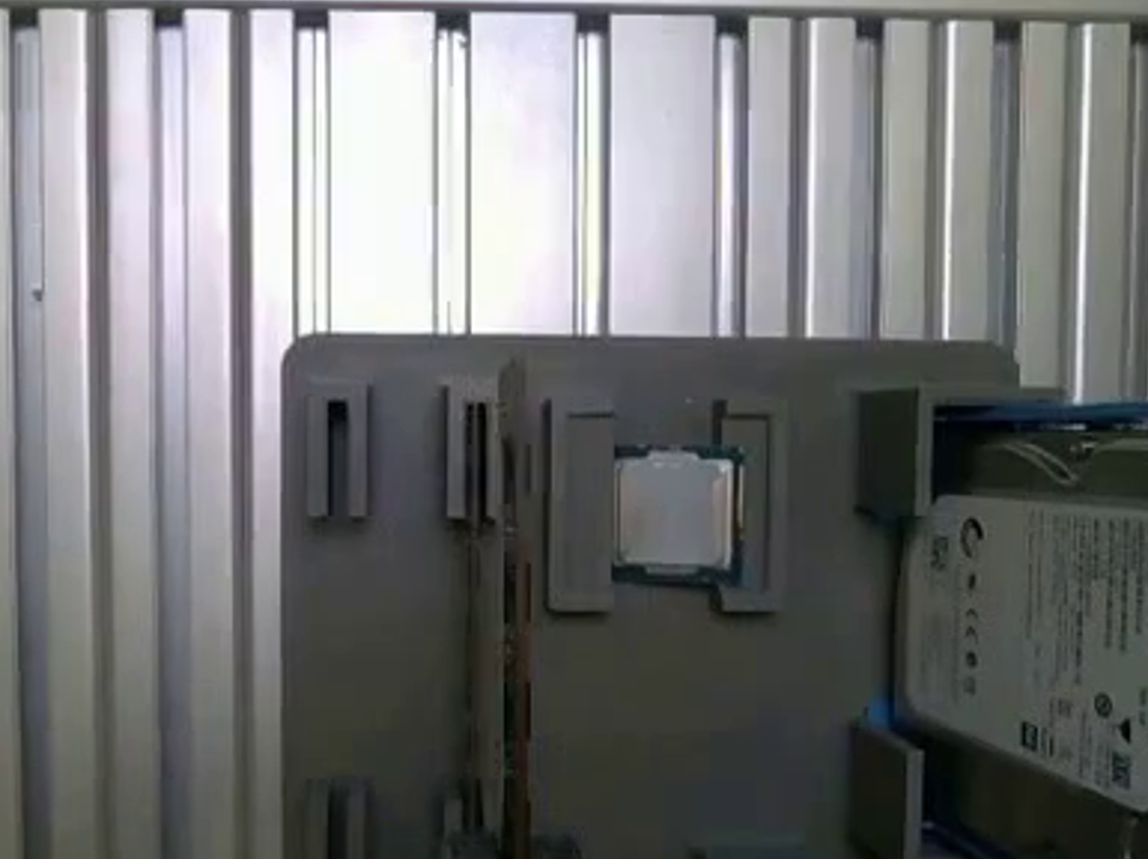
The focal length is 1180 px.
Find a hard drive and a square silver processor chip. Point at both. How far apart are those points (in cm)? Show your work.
Hard drive: at (1122, 595), depth ≈ 23.0 cm
Square silver processor chip: at (678, 493), depth ≈ 31.6 cm
Gap in the image plane ≈ 7.3 cm
Depth gap = 31.6 - 23.0 = 8.6 cm
Distance = √(gap in the image plane² + depth gap²) = √(7.3² + 8.6²) = 11.3 cm
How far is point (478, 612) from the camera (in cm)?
31.9
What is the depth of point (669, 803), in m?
0.330
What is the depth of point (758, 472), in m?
0.317
